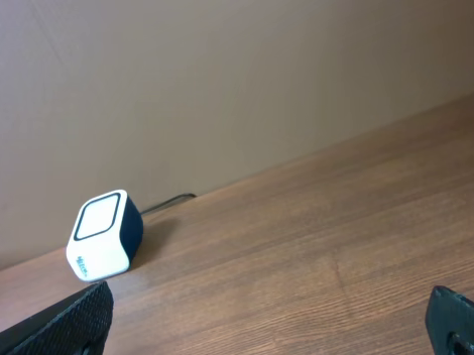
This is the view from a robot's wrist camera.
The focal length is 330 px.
- For alignment with the white cube scanner located at [105, 240], what lateral step should the arm take? No need to be exact.
- Probably 238 mm to the left.
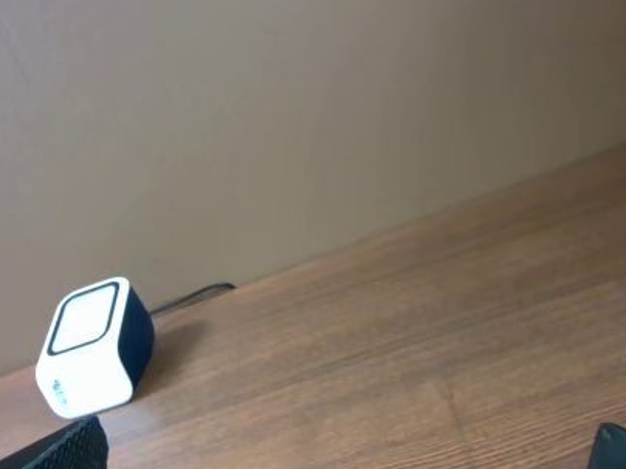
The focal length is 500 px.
- For alignment with the white cube scanner located at [95, 356], what lateral step should the arm take? No need to be exact.
- Probably 238 mm to the left.
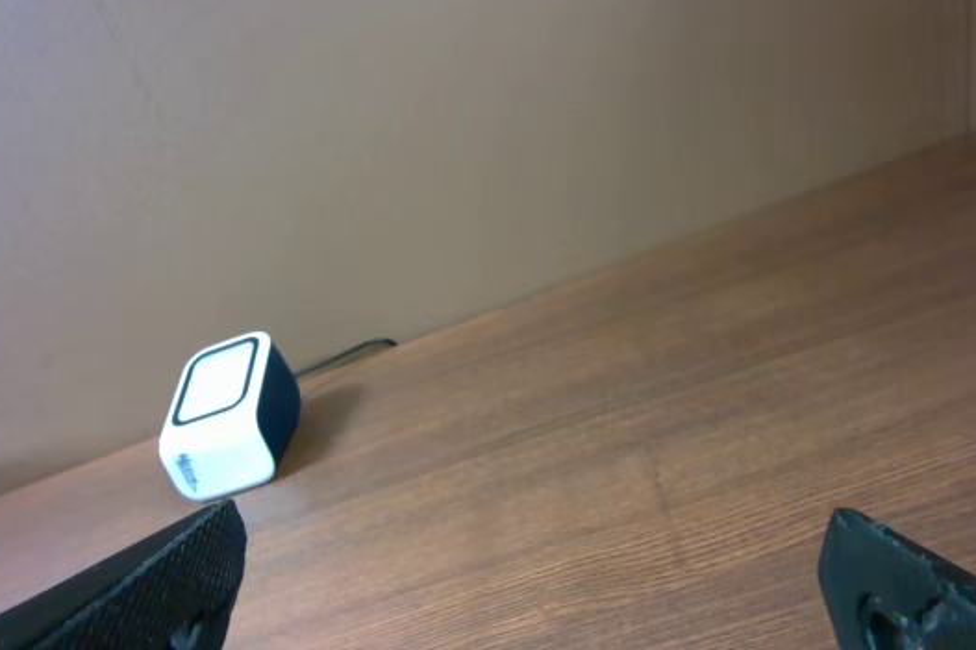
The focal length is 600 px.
- For alignment with the white cube scanner located at [230, 426], what lateral step should the arm take? No need to be exact.
- Probably 238 mm to the left.
